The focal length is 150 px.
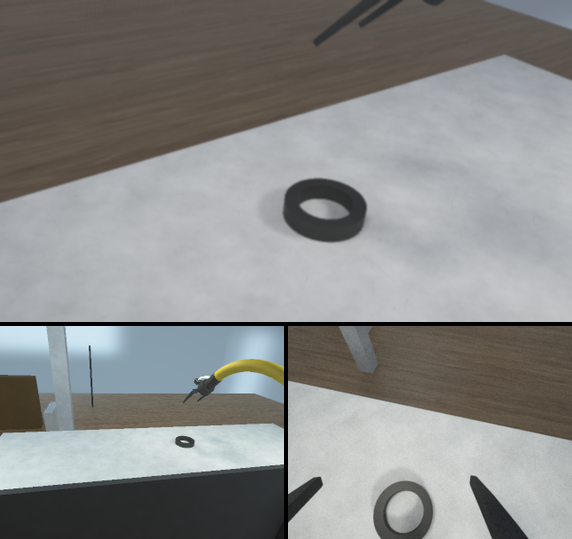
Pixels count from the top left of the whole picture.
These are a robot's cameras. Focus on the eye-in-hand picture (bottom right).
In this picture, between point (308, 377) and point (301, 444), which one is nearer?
point (301, 444)

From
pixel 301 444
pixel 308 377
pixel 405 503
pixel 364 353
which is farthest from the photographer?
pixel 308 377

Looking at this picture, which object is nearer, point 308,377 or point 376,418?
point 376,418

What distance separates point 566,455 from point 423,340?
189.3 cm

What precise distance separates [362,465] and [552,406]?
1.805m

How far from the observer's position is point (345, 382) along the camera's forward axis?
148.7cm

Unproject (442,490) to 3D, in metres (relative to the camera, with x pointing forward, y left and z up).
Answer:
(0.325, -0.026, -0.124)

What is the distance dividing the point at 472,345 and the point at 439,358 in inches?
18.41

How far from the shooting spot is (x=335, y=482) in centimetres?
32.3

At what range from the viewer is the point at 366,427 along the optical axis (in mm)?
378

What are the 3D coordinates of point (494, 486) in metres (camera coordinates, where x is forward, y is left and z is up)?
(0.333, -0.142, -0.120)

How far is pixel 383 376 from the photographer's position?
5.048 ft

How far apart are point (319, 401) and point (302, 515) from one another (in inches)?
10.80

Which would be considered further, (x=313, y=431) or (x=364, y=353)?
(x=364, y=353)

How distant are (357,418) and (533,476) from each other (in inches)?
17.68

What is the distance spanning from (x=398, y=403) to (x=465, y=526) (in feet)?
4.137

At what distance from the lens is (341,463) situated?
0.339 meters

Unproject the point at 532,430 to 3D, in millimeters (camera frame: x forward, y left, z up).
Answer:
(1359, -925, 22)

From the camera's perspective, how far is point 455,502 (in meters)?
0.316

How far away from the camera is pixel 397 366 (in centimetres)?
160.5

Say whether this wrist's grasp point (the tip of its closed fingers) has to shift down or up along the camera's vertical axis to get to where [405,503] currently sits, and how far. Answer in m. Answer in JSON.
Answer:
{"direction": "down", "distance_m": 0.115}

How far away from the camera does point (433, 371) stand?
5.239 ft

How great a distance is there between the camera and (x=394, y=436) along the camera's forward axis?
0.372 metres

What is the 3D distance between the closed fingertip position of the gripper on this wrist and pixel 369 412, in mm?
340

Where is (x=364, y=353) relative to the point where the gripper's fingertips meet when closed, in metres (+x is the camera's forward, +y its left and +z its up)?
(1.240, 0.558, 0.733)

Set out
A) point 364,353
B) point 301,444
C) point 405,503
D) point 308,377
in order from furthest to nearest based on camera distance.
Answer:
1. point 308,377
2. point 364,353
3. point 301,444
4. point 405,503
